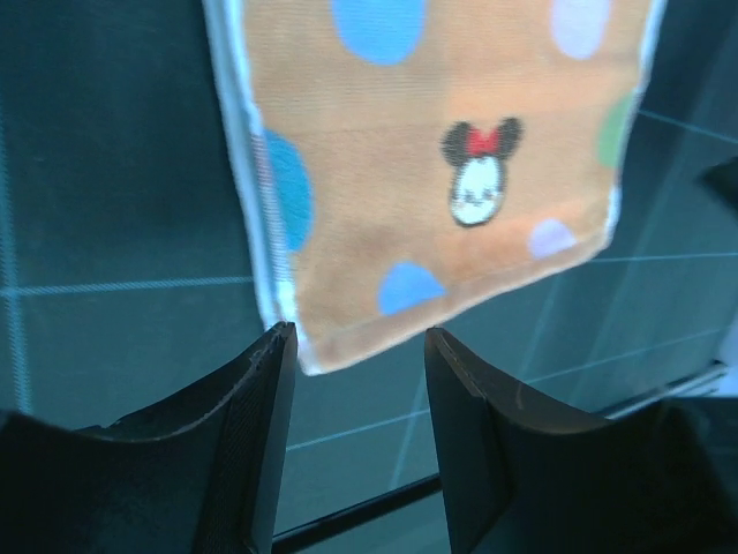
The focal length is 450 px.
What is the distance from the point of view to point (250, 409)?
9.3 centimetres

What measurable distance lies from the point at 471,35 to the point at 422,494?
0.321 m

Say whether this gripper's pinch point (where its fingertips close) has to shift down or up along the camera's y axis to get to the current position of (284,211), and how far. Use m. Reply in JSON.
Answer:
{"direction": "up", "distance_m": 0.045}

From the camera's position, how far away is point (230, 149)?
0.564 feet

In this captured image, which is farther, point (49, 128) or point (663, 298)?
point (663, 298)

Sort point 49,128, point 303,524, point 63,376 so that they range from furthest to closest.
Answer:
point 303,524 → point 63,376 → point 49,128

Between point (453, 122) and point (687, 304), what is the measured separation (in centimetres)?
43.4

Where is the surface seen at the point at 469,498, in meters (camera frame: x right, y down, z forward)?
(0.020, 0.044, 0.090)

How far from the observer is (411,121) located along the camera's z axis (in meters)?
0.198

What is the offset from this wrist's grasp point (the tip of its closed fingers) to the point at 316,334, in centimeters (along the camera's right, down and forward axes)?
(-2.1, 0.7, 5.9)

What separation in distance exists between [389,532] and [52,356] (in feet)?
0.928

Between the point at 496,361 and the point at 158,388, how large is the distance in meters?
0.232

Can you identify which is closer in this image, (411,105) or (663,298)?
(411,105)

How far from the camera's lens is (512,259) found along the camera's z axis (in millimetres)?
277

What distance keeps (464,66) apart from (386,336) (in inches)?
5.25

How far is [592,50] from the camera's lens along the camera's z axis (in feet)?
0.786

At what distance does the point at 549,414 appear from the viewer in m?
0.075

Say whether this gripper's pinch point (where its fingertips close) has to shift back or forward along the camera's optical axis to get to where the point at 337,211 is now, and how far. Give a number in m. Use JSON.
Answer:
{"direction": "forward", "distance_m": 0.049}

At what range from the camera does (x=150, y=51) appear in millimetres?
146

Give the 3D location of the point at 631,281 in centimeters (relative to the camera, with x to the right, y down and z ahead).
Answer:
(23.2, 0.1, 39.9)

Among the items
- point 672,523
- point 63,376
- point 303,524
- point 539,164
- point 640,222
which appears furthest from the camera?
point 640,222

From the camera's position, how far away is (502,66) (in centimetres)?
21.3

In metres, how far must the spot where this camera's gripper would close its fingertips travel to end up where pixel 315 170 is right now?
0.073

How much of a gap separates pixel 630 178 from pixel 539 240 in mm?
108

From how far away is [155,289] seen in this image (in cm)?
17.9

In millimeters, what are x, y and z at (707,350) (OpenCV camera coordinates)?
(457, 96, 606)
